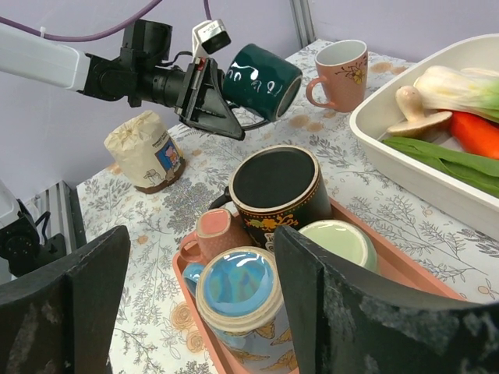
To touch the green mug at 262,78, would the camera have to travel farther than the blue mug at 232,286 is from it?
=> yes
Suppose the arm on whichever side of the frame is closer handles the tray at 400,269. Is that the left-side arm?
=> no
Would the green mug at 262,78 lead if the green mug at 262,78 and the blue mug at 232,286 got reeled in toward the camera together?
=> no
